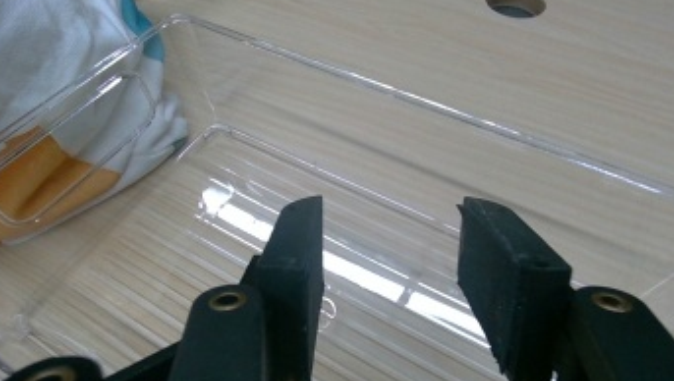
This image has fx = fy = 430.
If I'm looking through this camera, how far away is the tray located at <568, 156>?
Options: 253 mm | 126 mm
253 mm

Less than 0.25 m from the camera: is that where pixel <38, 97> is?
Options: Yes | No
Yes

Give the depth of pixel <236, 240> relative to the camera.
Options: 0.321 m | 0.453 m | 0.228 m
0.228 m

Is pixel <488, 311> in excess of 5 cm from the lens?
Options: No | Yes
Yes

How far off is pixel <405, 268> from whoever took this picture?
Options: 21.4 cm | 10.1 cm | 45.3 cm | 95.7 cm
21.4 cm

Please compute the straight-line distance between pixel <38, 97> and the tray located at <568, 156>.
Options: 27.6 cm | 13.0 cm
27.6 cm

